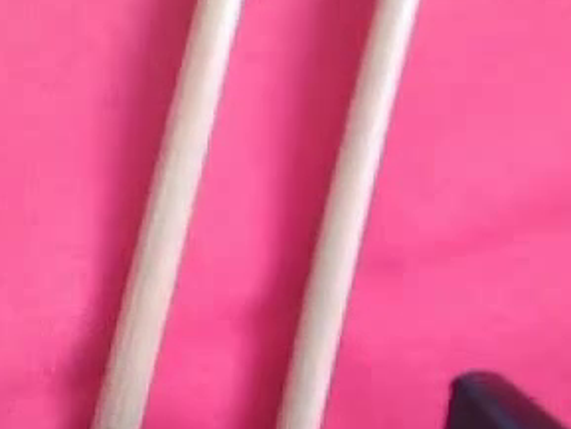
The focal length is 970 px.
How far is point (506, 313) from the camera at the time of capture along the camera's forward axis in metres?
0.154

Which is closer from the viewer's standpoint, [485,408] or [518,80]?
[485,408]

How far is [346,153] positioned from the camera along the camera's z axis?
0.492 ft

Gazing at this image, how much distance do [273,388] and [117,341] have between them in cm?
2.5

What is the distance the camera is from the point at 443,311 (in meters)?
0.153

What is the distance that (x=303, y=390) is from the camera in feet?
0.481

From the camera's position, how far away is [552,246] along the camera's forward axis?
15.6 cm

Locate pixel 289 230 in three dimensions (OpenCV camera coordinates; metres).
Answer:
(0.001, 0.002, 0.150)

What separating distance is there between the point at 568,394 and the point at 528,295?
16mm

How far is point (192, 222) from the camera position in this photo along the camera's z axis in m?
0.148

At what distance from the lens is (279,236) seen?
15.0cm

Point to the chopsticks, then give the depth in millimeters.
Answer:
(321, 309), 148 millimeters

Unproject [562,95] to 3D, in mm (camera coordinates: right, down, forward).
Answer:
(44, -19, 158)

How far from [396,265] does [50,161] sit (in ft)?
0.182

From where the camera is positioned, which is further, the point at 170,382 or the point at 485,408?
the point at 170,382

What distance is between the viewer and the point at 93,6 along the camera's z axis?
0.148 metres

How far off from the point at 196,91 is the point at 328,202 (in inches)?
1.04
